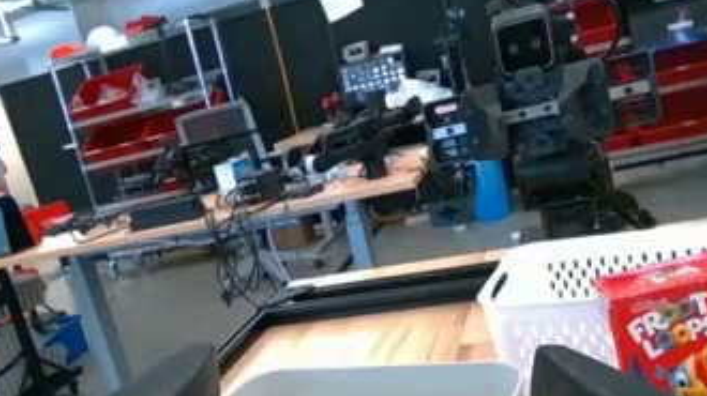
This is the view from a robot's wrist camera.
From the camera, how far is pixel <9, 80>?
About 5.16 m
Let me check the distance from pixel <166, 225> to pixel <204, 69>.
About 2.90 m
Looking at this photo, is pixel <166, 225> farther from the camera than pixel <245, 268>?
Nope
